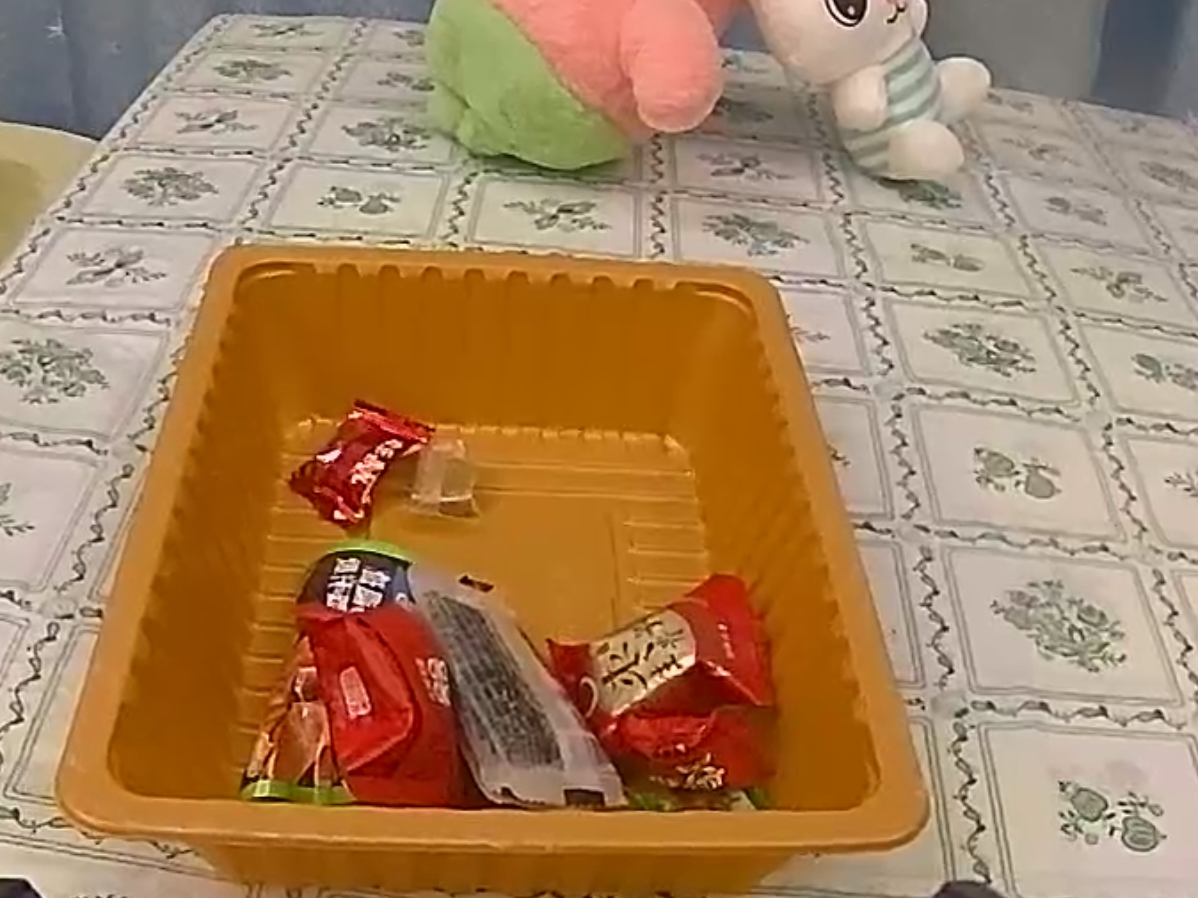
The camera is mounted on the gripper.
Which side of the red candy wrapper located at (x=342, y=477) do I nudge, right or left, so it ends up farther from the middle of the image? right
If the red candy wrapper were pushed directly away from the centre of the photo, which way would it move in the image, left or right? left
